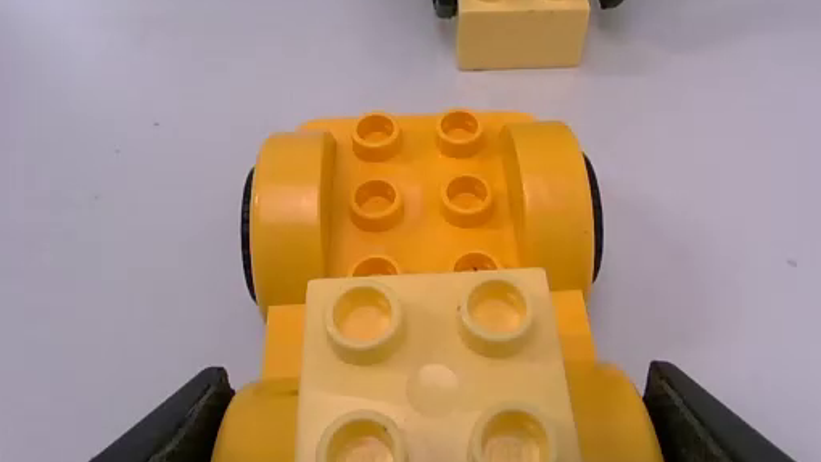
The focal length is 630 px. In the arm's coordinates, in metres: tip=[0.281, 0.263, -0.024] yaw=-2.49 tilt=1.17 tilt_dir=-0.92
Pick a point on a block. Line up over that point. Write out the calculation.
Block: pixel (523, 7)
Where the gripper would land: (442, 403)
Gap right in the image ≈ 0.020 m
Gap up in the image ≈ 0.095 m
Image right, in the arm's axes = (cos(yaw), sin(yaw)) = (cos(-2.49), sin(-2.49)) = (-0.795, -0.606)
Image up, in the arm's axes = (-sin(yaw), cos(yaw)) = (0.606, -0.795)
Move = gap right * image right + gap up * image up = 0.020 * (-0.795, -0.606) + 0.095 * (0.606, -0.795) = (0.042, -0.088) m
Goal = tip + move = (0.281, 0.263) + (0.042, -0.088) = (0.323, 0.175) m
Distance to move = sqrt(0.042^2 + (-0.088)^2) = 0.098 m
Lined up already (within 0.02 m)? 0.098 >= 0.02, so no
